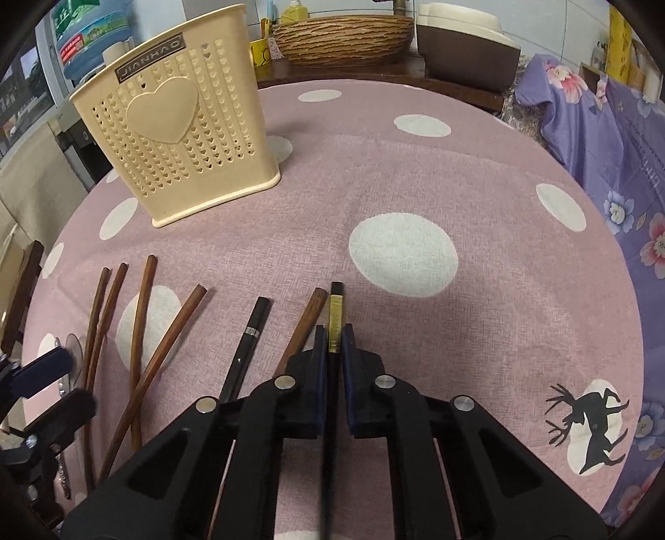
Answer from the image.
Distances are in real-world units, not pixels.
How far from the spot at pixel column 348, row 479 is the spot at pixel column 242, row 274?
Roughly 0.133 meters.

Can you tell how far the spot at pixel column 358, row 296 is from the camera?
Close to 0.140 meters.

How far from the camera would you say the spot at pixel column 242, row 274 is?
Approximately 0.157 meters.

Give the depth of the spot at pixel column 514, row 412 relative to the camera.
0.092 meters from the camera.

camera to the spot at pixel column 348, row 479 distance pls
Estimated at 0.087 meters.

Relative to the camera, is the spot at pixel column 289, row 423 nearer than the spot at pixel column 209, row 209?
yes

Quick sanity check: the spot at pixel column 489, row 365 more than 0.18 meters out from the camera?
no

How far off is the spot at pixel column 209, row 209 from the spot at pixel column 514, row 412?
roughly 0.260 meters

